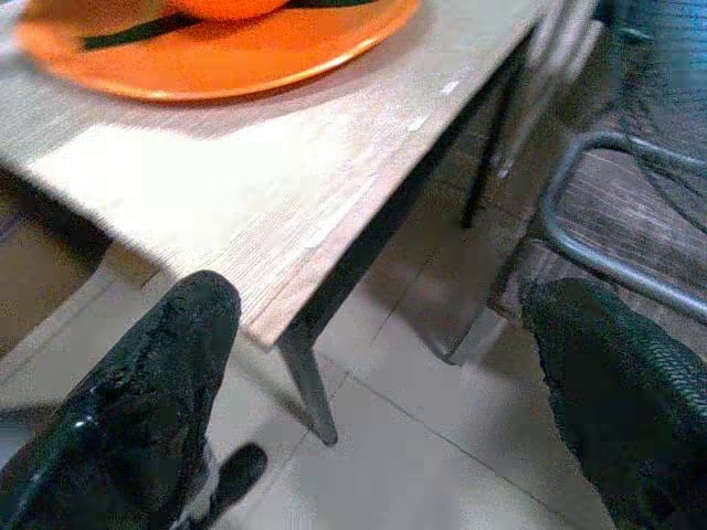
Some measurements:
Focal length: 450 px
**Please tell me whether the spot at [580, 388] or the spot at [202, 203] is farther from the camera.**
The spot at [202, 203]

**Is the spot at [389, 445] or the spot at [415, 33] the nearer one?**
The spot at [415, 33]

**Estimate the real-world distance between the spot at [202, 203] and the spot at [235, 125]. A rough figure will do.**
5cm

**Estimate the distance between the camera and the spot at [474, 84]. A rough figure will do.**
24cm

